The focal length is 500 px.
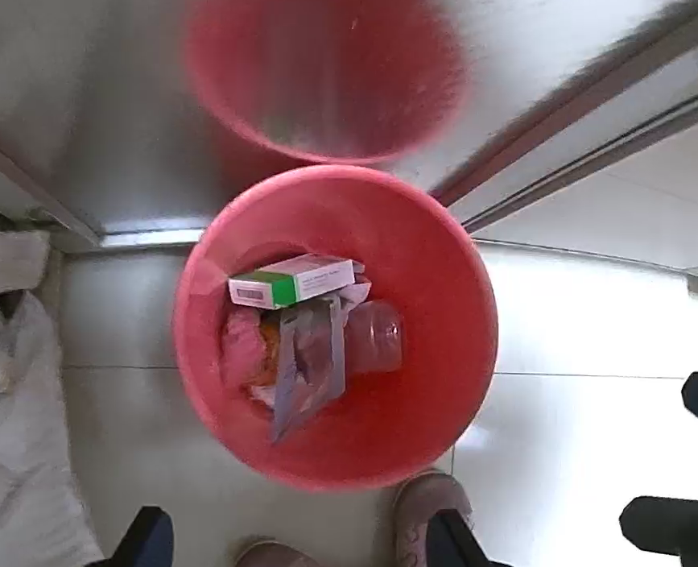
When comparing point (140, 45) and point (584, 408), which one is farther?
point (584, 408)

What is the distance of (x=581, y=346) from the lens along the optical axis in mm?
576

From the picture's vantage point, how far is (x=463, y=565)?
84 mm

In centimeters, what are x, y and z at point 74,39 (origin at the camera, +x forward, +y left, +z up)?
(16.3, 10.5, 10.6)

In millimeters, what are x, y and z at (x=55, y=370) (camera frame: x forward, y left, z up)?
(395, 268, -70)

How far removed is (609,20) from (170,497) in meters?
0.52

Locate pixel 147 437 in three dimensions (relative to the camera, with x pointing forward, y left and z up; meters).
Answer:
(0.447, 0.200, -0.149)

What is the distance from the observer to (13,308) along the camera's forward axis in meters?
0.38

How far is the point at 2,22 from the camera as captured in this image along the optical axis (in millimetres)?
139

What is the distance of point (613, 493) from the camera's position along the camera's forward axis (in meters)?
0.57

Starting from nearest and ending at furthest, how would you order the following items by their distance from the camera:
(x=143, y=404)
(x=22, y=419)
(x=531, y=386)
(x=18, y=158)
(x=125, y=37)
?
1. (x=125, y=37)
2. (x=18, y=158)
3. (x=22, y=419)
4. (x=143, y=404)
5. (x=531, y=386)

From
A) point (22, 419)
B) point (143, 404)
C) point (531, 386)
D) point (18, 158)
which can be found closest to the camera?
point (18, 158)

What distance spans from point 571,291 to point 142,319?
0.50 meters

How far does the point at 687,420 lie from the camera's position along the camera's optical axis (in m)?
0.61

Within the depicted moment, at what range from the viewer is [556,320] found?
572mm

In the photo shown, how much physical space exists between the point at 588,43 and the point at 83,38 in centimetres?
20.5

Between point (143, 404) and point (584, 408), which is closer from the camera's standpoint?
point (143, 404)

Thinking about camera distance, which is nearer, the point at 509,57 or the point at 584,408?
the point at 509,57

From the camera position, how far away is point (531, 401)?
552 mm

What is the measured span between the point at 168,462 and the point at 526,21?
47.0 cm

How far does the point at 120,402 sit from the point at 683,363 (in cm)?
75.0

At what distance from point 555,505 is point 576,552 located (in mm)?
88

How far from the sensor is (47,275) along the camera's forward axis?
42.2 cm
